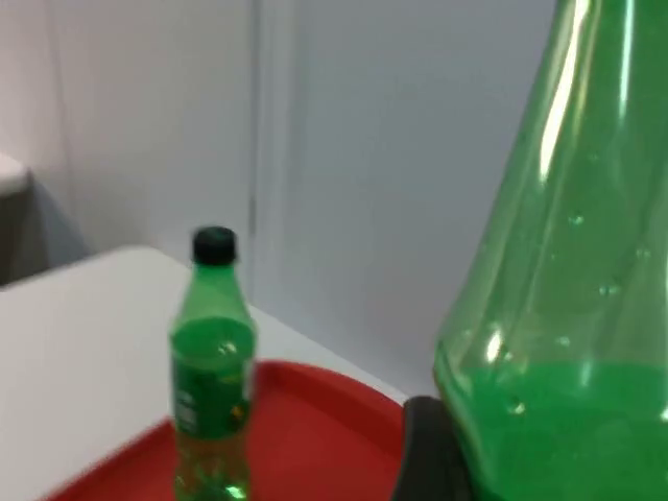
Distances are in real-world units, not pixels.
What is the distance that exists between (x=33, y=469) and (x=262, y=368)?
221 mm

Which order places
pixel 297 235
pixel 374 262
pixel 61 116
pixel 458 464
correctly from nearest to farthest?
pixel 458 464, pixel 374 262, pixel 297 235, pixel 61 116

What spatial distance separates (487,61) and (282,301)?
361 mm

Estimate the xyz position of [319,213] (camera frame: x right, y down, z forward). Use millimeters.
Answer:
(-13, -57, 657)

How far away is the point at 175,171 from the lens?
0.786 meters

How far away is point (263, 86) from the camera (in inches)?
25.48

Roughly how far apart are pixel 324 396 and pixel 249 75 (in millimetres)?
334

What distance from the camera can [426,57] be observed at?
0.526m

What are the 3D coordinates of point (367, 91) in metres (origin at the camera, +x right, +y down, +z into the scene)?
(0.031, -0.159, 0.571)

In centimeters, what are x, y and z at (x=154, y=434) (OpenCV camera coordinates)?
(-15.7, 14.7, 56.6)

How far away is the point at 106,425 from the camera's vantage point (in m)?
0.588

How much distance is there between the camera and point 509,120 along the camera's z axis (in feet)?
1.641

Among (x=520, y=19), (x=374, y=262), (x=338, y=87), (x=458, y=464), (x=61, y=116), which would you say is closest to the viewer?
(x=458, y=464)

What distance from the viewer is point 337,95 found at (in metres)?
0.593

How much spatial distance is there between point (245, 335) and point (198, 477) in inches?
4.70

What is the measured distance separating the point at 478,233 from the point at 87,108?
1.910 feet

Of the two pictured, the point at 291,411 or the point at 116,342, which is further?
the point at 116,342

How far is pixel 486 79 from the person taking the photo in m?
0.500

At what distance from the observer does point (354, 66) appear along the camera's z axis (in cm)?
57.2

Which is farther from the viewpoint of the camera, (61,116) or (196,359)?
(61,116)

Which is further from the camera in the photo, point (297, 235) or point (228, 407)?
point (297, 235)

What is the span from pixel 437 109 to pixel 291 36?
169 millimetres

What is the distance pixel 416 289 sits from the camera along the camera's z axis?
0.607 metres
